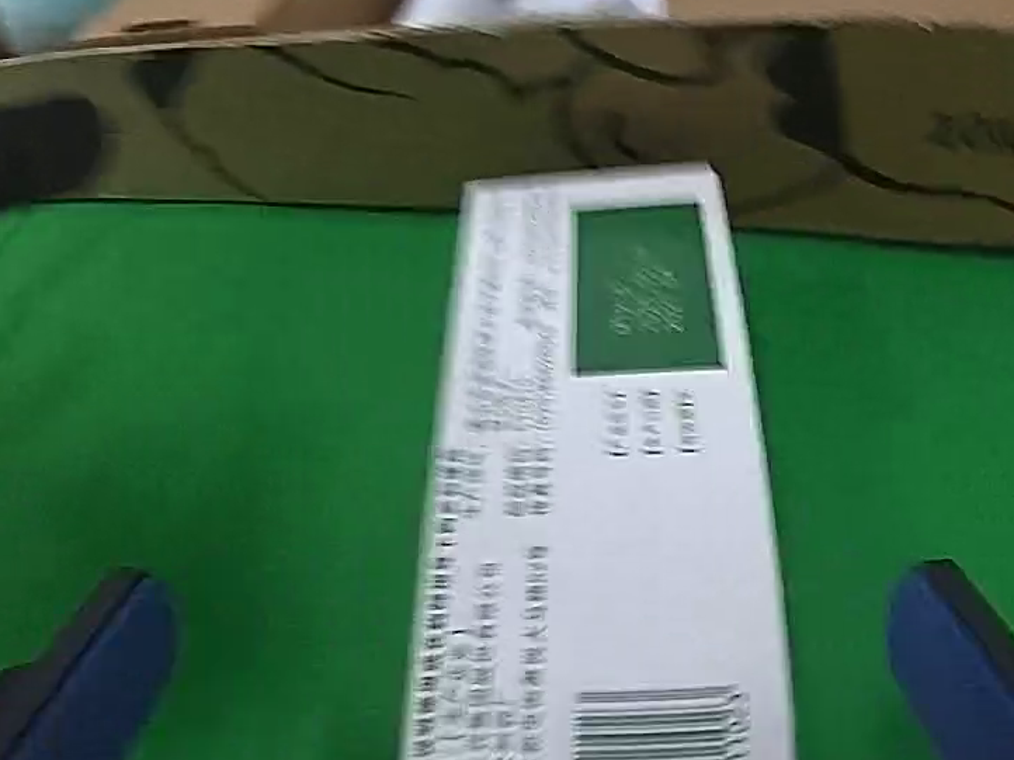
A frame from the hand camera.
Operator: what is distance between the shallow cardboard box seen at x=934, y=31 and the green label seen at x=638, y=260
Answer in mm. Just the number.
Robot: 91
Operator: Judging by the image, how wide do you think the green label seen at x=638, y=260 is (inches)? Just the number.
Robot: 1.2
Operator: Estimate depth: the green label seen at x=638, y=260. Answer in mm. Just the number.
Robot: 199
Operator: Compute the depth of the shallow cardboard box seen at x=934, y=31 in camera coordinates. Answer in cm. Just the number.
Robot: 18.0
